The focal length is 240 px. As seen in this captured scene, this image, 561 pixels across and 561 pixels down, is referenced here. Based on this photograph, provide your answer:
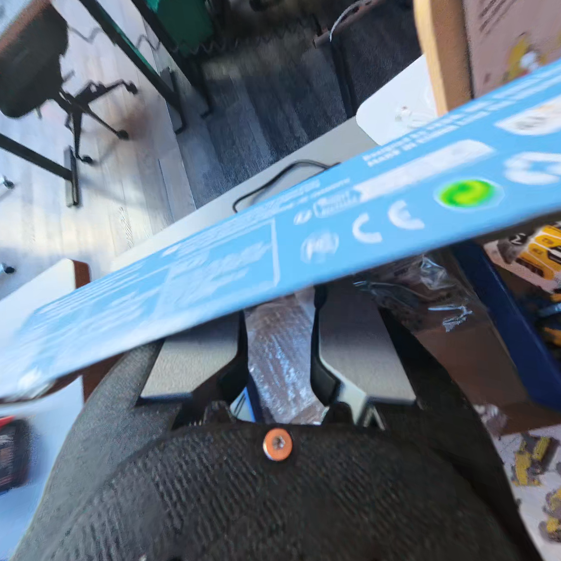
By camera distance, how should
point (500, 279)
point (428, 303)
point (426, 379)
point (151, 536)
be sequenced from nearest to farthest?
point (151, 536)
point (426, 379)
point (500, 279)
point (428, 303)

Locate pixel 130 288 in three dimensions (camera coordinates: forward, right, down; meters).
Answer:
(0.112, -0.071, 0.004)

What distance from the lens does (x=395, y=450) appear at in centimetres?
4.9

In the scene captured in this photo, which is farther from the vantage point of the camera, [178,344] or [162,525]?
[178,344]

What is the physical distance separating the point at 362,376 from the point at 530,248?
0.36 metres

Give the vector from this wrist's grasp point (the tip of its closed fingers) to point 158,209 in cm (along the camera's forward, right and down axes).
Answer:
(131.3, -75.9, -42.6)

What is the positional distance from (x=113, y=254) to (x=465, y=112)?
1855 mm

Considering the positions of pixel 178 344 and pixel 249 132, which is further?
pixel 249 132

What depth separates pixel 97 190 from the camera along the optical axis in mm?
1715

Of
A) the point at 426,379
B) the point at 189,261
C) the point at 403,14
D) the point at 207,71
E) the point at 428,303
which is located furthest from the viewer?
the point at 207,71

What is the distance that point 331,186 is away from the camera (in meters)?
0.09

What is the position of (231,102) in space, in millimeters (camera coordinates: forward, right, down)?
(1416, -296, -1073)

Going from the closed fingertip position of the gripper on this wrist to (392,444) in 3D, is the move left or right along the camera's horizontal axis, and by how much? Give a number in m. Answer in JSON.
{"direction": "right", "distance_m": 0.024}

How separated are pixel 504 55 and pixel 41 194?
286.7cm

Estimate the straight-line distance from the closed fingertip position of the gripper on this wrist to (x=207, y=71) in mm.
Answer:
1983

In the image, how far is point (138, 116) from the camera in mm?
1688

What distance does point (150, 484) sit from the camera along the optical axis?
4.4 cm

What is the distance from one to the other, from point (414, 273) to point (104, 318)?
0.992ft

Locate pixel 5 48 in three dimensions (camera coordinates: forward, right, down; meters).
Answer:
(0.900, -1.052, -0.889)

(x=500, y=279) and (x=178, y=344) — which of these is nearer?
(x=178, y=344)

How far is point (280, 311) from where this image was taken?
34.9 centimetres

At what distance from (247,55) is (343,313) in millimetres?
1936

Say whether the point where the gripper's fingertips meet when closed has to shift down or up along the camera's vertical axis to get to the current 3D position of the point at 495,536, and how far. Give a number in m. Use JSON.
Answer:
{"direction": "down", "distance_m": 0.058}

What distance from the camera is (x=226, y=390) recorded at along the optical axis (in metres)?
0.07

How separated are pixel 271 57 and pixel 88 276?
1599 mm

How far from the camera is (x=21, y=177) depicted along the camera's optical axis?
6.982 ft

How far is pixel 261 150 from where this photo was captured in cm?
128.2
